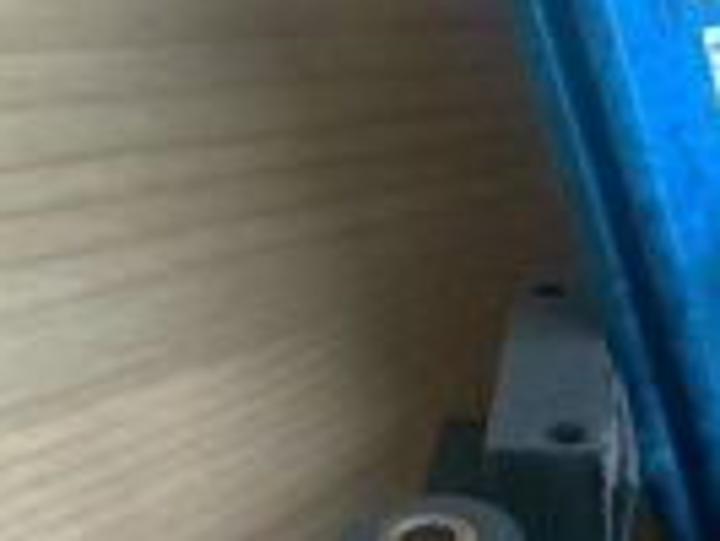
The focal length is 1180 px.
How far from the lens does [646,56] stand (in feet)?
0.304

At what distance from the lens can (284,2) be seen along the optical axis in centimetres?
14.4

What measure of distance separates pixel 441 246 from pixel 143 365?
47mm

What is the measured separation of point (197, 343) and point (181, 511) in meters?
0.017

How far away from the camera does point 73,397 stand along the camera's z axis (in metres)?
0.118

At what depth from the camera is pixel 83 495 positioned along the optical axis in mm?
116

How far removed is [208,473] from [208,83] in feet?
0.137

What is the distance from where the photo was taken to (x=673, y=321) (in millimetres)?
89

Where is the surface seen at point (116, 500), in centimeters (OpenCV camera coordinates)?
(-2.2, 2.2, 11.8)

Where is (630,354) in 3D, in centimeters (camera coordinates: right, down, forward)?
(2.1, 0.7, 9.1)

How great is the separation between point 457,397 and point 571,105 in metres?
0.070

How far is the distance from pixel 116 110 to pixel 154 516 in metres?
0.040

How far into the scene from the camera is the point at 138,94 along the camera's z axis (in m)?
0.128

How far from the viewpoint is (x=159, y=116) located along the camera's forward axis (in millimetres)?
130

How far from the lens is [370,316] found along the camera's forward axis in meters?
0.145

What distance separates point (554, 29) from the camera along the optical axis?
9.1cm

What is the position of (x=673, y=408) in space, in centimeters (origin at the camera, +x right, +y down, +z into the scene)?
(2.5, 1.1, 9.0)

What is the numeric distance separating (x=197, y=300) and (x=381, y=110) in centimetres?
3.9
